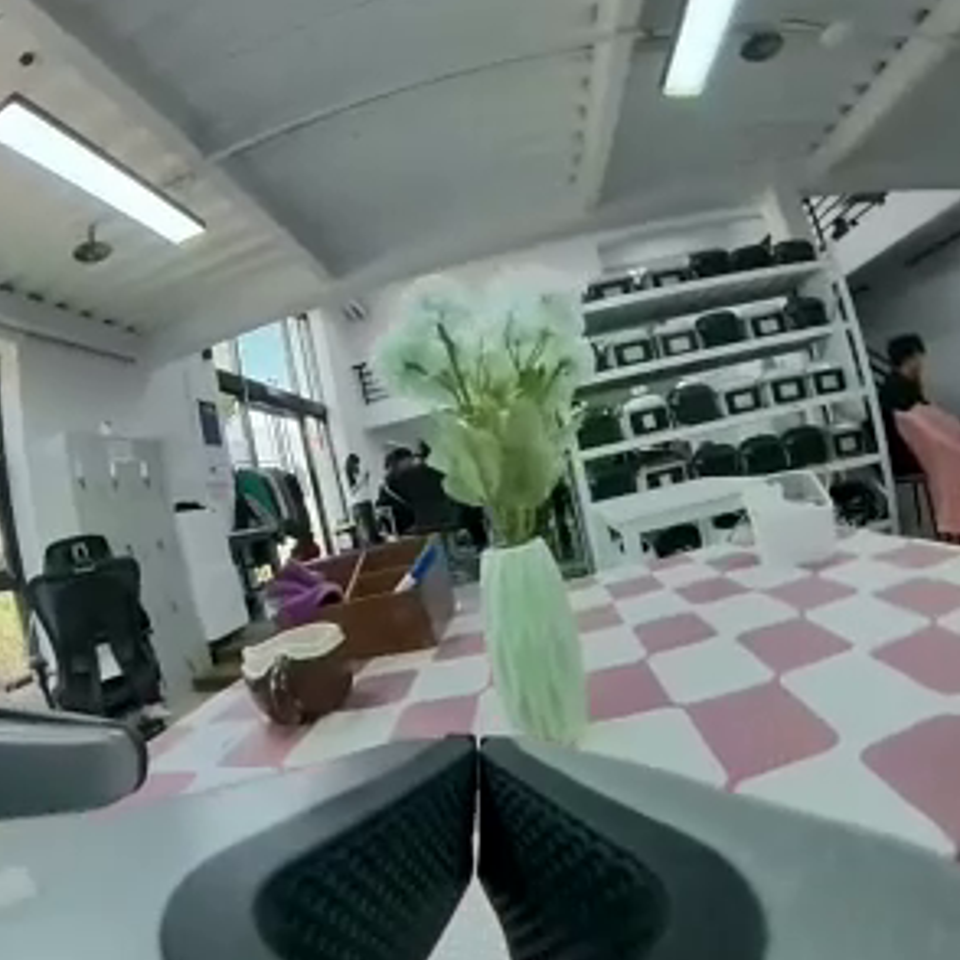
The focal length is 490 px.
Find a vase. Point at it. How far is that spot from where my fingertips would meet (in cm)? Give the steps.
Where the fingertips would meet: at (449, 727), depth: about 10.7 cm
Vase: at (530, 592), depth: about 26.4 cm
Forward = object depth - fingertip depth = 26.4 - 10.7 = 15.7 cm
Right of the fingertips: about 3.4 cm
Down from the fingertips: about 0.0 cm
Distance = sqrt(forward^2 + right^2 + down^2) = sqrt(15.7^2 + 3.4^2 + 0.0^2) = 16.1 cm
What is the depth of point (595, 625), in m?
0.48
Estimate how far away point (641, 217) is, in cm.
321.7
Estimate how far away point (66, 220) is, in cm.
200.3
